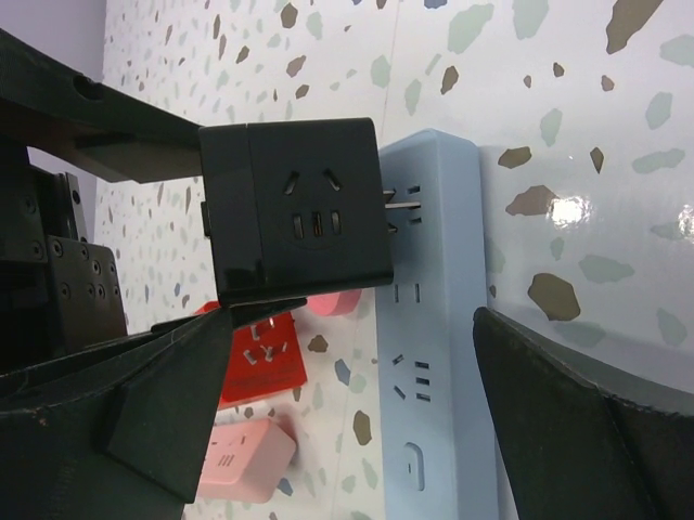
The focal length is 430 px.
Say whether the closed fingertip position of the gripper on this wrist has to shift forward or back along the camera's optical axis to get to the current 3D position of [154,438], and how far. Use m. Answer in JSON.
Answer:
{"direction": "back", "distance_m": 0.056}

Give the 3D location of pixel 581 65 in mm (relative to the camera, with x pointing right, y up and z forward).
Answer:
(84, 74, 156)

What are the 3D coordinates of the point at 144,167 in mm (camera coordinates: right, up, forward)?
(-84, 39, 168)

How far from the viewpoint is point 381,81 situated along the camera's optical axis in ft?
0.748

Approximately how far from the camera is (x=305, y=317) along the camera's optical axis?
0.275m

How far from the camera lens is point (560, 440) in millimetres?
85

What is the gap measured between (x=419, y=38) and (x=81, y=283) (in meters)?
0.186

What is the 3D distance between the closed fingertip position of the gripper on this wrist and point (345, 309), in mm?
89

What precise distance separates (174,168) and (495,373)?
0.474 feet

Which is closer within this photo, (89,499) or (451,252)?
(89,499)

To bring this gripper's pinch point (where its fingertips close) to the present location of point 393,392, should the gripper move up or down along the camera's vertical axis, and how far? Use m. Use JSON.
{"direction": "down", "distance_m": 0.036}

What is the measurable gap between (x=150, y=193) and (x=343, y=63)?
32.5 cm

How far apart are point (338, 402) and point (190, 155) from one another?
0.161 meters

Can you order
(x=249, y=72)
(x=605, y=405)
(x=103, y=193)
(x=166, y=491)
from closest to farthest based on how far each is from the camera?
1. (x=605, y=405)
2. (x=166, y=491)
3. (x=249, y=72)
4. (x=103, y=193)

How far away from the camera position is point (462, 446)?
16.1 centimetres

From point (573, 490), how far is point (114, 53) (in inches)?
28.41

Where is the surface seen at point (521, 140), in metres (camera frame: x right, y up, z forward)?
(0.067, 0.051, 0.173)

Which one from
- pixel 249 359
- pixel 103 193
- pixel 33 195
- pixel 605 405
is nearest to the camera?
pixel 605 405

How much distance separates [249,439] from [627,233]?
0.780 feet

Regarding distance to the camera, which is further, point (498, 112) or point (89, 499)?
point (498, 112)

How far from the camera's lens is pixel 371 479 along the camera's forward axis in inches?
9.16

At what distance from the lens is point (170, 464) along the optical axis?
102 mm

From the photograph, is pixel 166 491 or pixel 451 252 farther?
pixel 451 252

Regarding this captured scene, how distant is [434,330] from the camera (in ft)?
0.540

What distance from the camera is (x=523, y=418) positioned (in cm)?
10.4

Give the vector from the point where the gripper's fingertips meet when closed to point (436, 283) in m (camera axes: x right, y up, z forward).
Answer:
(0.032, 0.011, 0.014)

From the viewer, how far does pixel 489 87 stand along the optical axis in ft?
0.600
